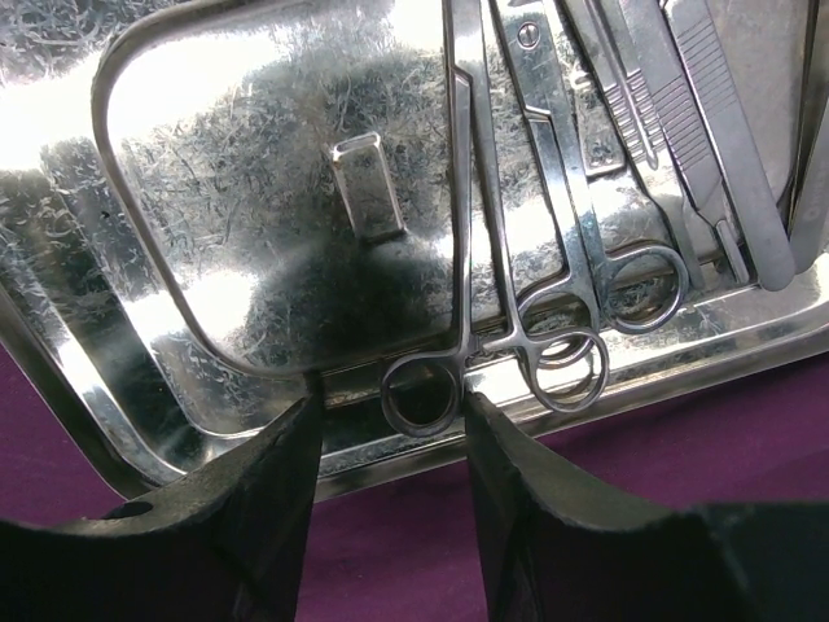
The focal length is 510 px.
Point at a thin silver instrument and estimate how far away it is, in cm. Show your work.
Position in the image: (694, 35)
Opposite edges: (713, 148), (751, 135)
Apparent size = √((751 − 713)² + (148 − 135)²) = 40 px
Physical size ≈ 1.0 cm
Distance from the camera = focal length × physical size ÷ apparent size = 510 × 1.0 ÷ 40 = 12.8 cm
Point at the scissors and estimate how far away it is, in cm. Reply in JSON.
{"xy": [470, 109], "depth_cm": 11.9}
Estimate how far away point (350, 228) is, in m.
0.128
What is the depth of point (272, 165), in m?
0.119
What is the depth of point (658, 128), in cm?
12.6
